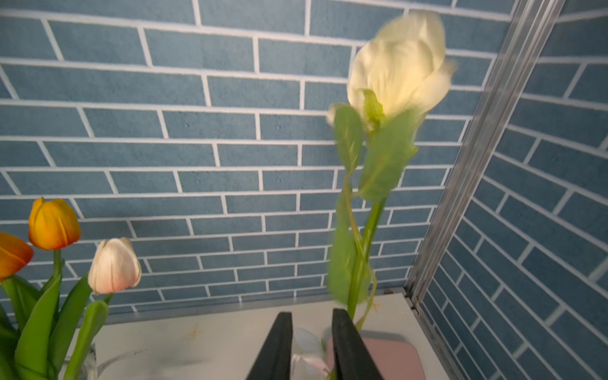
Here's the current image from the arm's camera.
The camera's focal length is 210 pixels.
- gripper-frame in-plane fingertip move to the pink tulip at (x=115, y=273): Left: 169 mm / down: 51 mm.
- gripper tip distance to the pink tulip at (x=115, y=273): 191 mm.
